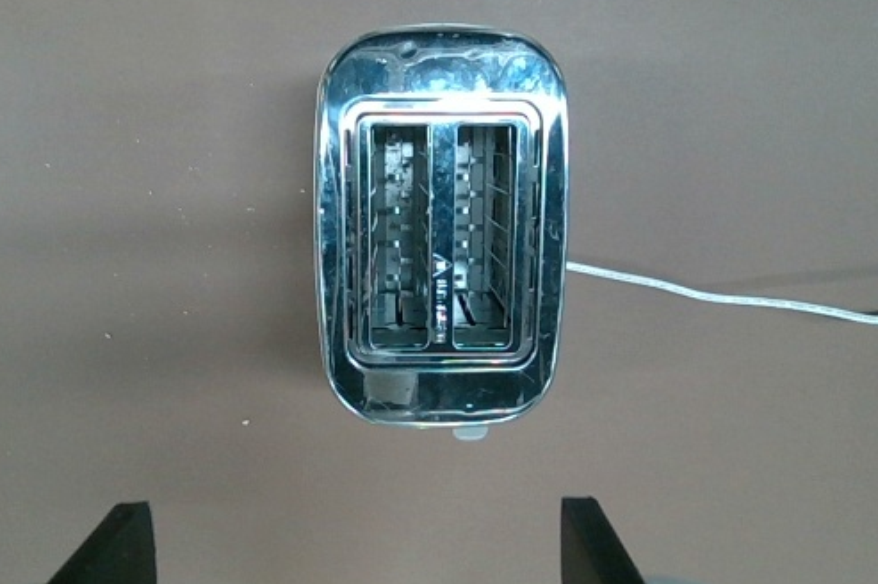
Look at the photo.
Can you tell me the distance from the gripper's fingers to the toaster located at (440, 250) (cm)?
Looks like 27.3 cm.
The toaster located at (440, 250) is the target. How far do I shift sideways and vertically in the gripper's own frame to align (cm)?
It's 3.6 cm to the right and 3.6 cm up in the gripper's frame.
